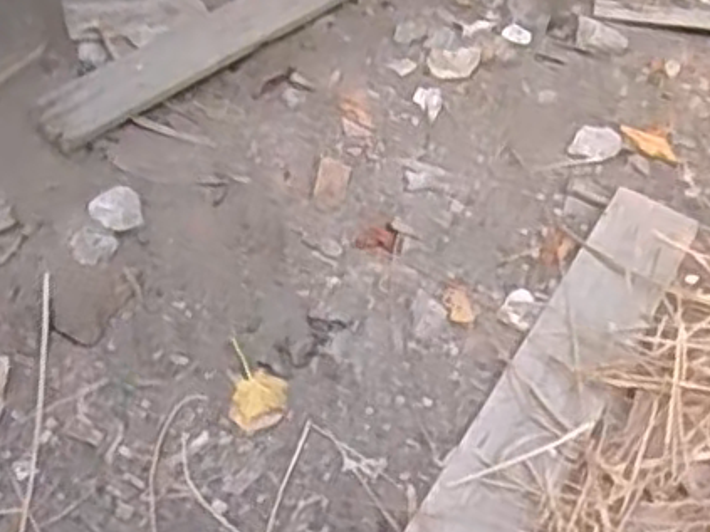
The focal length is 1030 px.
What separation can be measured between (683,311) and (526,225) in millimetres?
213

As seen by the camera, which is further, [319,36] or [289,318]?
[319,36]

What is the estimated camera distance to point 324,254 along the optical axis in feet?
3.931

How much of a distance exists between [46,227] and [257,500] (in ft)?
1.391

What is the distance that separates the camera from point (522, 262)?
1.226 metres

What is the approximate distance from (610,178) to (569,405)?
0.351 metres

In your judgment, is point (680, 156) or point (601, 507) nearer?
point (601, 507)

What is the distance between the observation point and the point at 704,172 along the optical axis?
4.339ft

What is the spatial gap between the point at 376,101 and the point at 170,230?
33.6 cm

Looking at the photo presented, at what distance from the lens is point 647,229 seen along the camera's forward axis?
4.018 feet

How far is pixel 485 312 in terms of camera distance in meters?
1.168

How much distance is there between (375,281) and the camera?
3.890 feet

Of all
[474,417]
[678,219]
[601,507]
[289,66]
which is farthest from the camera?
[289,66]

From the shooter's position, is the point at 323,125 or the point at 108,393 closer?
the point at 108,393

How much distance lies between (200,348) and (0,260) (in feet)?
0.837

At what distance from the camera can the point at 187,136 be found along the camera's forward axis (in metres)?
1.288

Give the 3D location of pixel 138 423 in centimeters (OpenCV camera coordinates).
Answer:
(-22.6, 16.5, 106.5)

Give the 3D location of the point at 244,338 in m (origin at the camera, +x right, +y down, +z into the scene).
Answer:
(-0.124, 0.080, 1.142)

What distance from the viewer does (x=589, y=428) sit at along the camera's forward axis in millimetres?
1045

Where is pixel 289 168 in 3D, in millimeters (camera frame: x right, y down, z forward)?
(-81, -120, 1272)

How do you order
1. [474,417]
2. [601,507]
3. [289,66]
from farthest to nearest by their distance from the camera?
[289,66]
[474,417]
[601,507]

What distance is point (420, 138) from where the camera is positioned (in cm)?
132.7

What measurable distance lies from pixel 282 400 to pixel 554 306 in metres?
0.326
